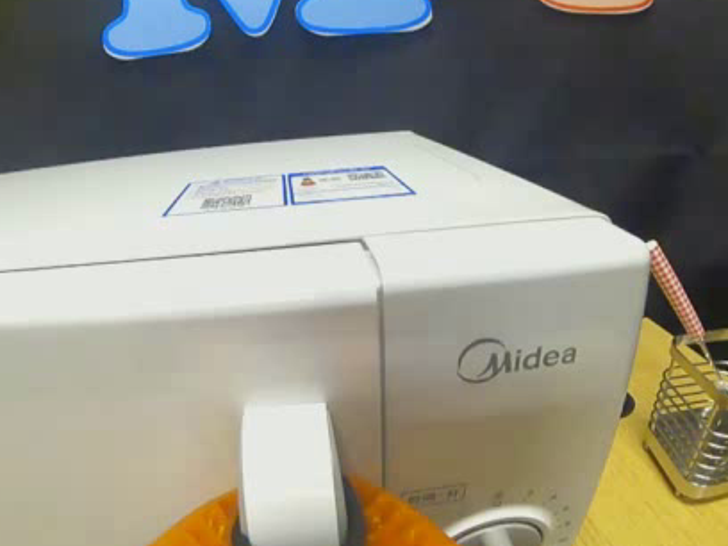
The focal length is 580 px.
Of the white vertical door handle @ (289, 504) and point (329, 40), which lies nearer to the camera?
white vertical door handle @ (289, 504)
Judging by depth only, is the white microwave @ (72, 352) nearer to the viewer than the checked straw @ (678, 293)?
yes
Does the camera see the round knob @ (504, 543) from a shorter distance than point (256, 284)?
no
